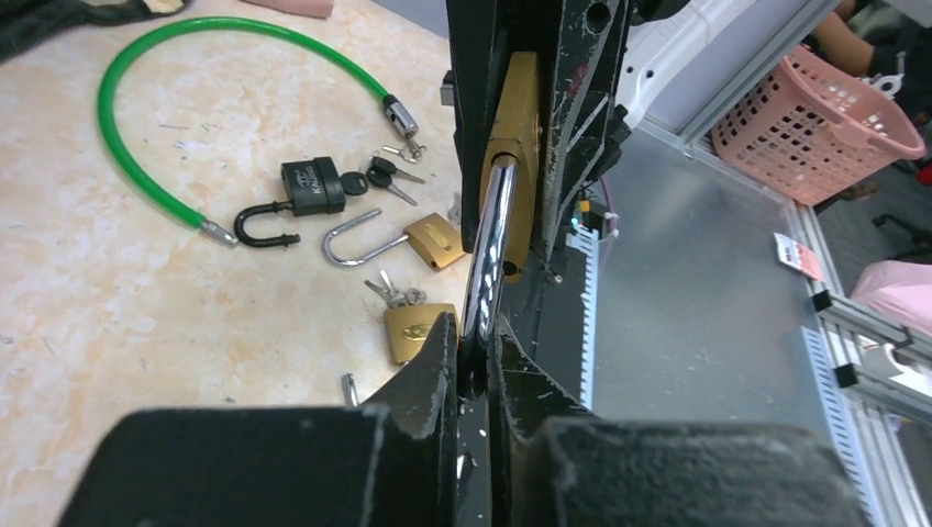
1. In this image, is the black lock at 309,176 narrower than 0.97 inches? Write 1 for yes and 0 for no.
0
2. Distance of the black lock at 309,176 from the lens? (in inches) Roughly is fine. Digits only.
18
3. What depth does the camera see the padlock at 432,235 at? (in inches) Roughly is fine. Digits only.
19
